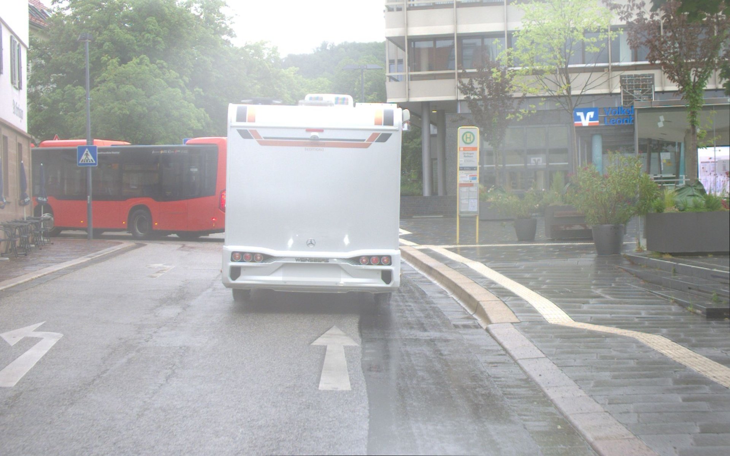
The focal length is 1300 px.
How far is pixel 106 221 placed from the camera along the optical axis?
40.8 meters

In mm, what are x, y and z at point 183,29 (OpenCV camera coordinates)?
(-8539, -9184, 62058)

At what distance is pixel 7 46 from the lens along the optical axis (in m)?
30.8

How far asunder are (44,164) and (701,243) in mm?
20264

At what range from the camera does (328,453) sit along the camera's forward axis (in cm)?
767

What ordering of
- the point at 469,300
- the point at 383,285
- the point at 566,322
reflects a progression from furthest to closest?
1. the point at 469,300
2. the point at 383,285
3. the point at 566,322

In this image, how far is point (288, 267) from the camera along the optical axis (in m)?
16.1

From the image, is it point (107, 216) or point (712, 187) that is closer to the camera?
point (712, 187)

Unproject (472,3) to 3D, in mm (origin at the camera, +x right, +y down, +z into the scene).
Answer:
(5525, -11032, 65863)

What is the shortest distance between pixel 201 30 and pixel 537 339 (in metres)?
58.4

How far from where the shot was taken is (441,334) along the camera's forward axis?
46.9 ft

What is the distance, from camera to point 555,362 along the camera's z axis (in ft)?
39.1

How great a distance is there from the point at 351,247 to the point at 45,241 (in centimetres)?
1855

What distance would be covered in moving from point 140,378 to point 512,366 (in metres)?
3.34

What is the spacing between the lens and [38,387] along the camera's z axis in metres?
10.1

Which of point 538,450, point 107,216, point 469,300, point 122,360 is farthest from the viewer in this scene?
point 107,216

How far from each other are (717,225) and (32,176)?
59.1 ft

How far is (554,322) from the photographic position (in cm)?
1506

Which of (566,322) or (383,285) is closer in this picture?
(566,322)

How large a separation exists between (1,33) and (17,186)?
3.97 metres

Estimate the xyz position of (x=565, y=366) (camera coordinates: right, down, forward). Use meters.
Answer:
(1.80, 1.26, 11.53)

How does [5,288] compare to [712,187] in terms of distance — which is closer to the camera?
[5,288]

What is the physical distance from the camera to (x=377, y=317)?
634 inches
